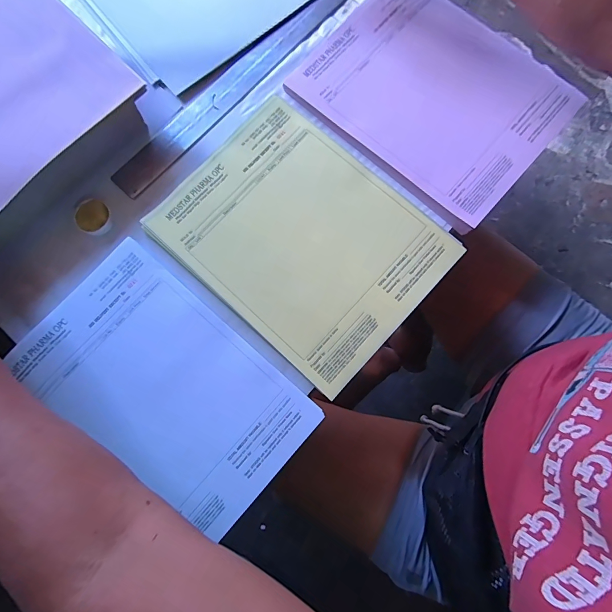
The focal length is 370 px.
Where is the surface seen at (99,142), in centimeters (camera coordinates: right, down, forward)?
(-24.6, -19.4, 43.4)

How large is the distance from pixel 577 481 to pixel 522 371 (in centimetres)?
21.4

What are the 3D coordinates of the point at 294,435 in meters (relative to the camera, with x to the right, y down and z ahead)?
(-0.011, 0.127, 0.358)

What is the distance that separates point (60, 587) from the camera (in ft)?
0.59

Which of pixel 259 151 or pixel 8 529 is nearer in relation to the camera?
pixel 8 529

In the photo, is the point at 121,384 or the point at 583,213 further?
the point at 583,213

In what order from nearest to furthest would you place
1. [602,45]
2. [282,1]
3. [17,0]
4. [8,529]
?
[8,529] < [602,45] < [17,0] < [282,1]

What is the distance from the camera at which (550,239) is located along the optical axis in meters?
1.24

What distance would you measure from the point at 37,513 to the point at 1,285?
324 mm

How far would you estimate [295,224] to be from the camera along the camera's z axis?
41.0 cm

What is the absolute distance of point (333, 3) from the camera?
0.47 meters

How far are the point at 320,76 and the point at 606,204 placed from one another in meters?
1.32

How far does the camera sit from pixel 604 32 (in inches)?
12.13

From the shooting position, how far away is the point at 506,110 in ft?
1.37

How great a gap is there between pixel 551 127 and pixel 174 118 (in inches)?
17.41

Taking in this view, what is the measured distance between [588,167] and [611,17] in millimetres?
1274

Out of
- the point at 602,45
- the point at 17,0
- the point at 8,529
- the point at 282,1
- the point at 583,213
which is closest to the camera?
the point at 8,529

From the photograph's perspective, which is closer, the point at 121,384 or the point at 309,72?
the point at 121,384

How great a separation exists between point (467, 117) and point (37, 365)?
539 mm

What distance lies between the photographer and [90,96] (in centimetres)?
40.1

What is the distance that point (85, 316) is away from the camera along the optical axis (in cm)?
38.5

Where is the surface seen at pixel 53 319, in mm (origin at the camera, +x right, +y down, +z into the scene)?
(-266, 15, 386)

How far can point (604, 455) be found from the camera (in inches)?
7.77
